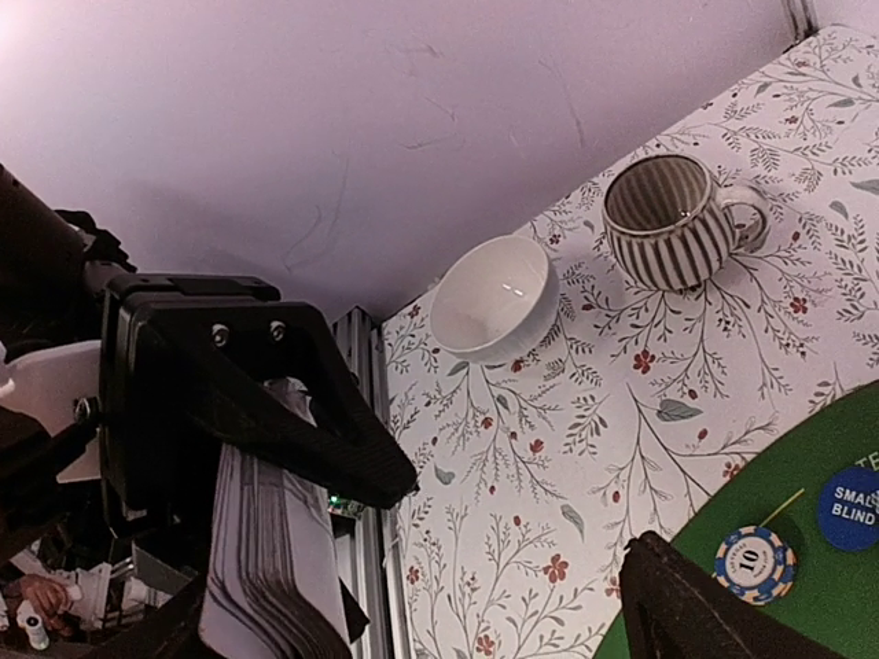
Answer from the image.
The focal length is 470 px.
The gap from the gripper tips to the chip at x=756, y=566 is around 8.1 inches.
